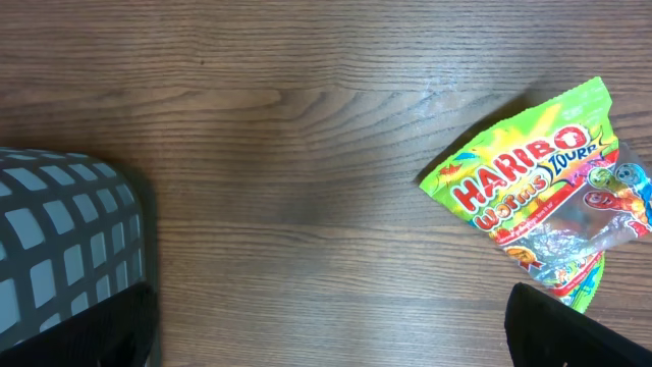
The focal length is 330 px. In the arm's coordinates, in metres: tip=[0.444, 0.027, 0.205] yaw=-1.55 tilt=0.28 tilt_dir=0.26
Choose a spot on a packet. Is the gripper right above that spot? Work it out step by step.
Packet: at (544, 184)
Where the gripper would land: (342, 179)
Error right in the picture ≈ 0.163 m
Error up in the picture ≈ 0.005 m
Picture right, in the arm's axes = (cos(yaw), sin(yaw)) = (cos(-1.55), sin(-1.55)) = (0.021, -1.000)
Picture up, in the arm's axes = (-sin(yaw), cos(yaw)) = (1.000, 0.021)
Move = error right × picture right + error up × picture up = 0.163 × (0.021, -1.000) + 0.005 × (1.000, 0.021) = (0.008, -0.163) m
New position = tip + move = (0.444, 0.027) + (0.008, -0.163) = (0.452, -0.136) m
Length of the move = √(0.008² + (-0.163)²) = 0.163 m
Lined up (within 0.02 m)? 0.163 ≥ 0.02, so no
